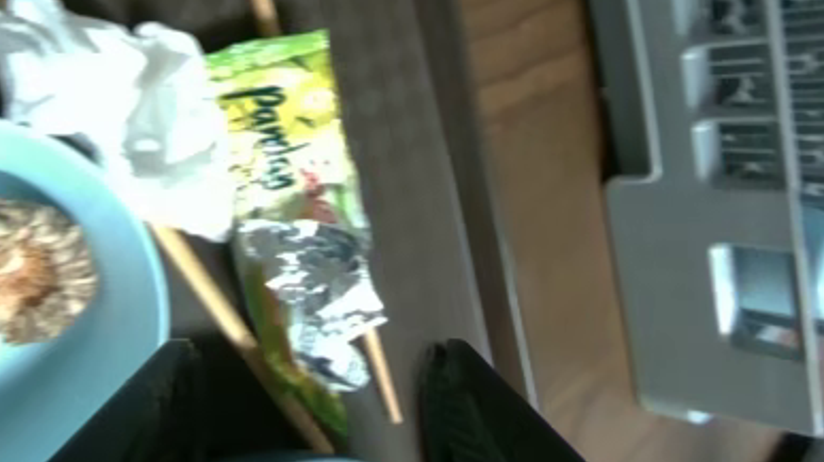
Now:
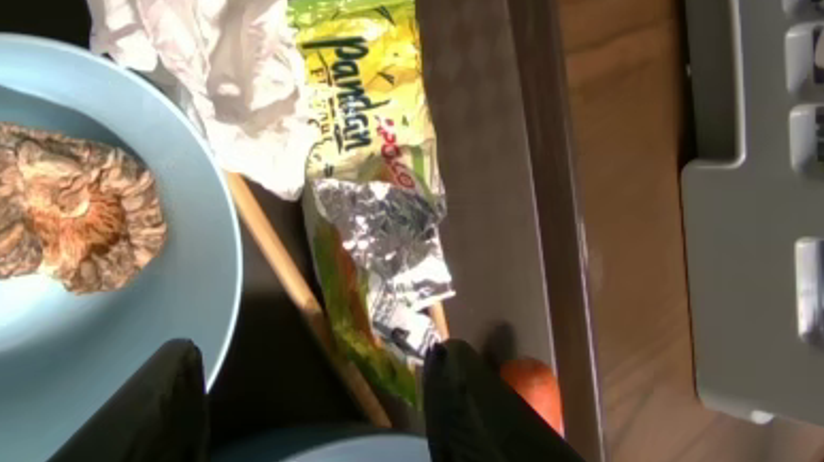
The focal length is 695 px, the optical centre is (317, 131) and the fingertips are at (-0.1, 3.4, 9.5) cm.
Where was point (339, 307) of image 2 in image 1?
[270, 341]
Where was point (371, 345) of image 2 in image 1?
[300, 376]
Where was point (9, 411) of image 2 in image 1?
out of view
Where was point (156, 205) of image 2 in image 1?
[86, 256]
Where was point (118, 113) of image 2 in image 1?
[43, 175]
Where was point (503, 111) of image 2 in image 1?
[424, 143]
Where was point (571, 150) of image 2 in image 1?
[491, 177]
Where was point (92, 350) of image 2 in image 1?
[32, 398]
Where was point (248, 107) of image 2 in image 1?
[165, 162]
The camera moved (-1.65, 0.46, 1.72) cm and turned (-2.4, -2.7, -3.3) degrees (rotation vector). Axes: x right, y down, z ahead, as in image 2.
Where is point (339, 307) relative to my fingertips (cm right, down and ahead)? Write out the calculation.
In image 1: (270, 341)
Lens distortion: small
Corrected for the turn = (270, 341) rotated by (2.4, 2.7, 3.3) degrees = (292, 307)
Disparity in x = 292 − 339 = -47 px
Pixels from centre = 292 − 317 = -25 px
Depth = (focal length × move right − pixels from centre × move ahead) / disparity = (695 × (-1.65) − (-25) × 1.72) / (-47) = (-1146.75 − (-43)) / (-47) = -1103.75 / (-47) = 23.5 cm
Right of the camera = (x − centre x) × depth / focal length = (339 − 317) × 23.5 / 695 = 0.7 cm
Down from the camera = (y − centre y) × depth / focal length = (307 − 131) × 23.5 / 695 = 6.0 cm
From the fingertips = (right, down, depth) − fingertips = (0.7, 6.0, 23.5) − (-0.1, 3.4, 9.5) = (0.8, 2.6, 14.0) cm
Would the fingertips close on that exact spot? no
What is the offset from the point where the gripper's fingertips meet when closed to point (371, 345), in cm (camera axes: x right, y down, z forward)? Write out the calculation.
In image 1: (300, 376)
Lens distortion: small
Corrected for the turn = (300, 376) rotated by (2.4, 2.7, 3.3) degrees = (320, 343)
Disparity in x = 320 − 371 = -51 px
Pixels from centre = 320 − 317 = 3 px
Depth = (focal length × move right − pixels from centre × move ahead) / disparity = (695 × (-1.65) − 3 × 1.72) / (-51) = (-1146.75 − 5.16) / (-51) = -1151.91 / (-51) = 22.6 cm
Right of the camera = (x − centre x) × depth / focal length = (371 − 317) × 22.6 / 695 = 1.8 cm
Down from the camera = (y − centre y) × depth / focal length = (345 − 131) × 22.6 / 695 = 7.0 cm
From the fingertips = (right, down, depth) − fingertips = (1.8, 7.0, 22.6) − (-0.1, 3.4, 9.5) = (1.9, 3.6, 13.1) cm
Would the fingertips close on that exact spot? no
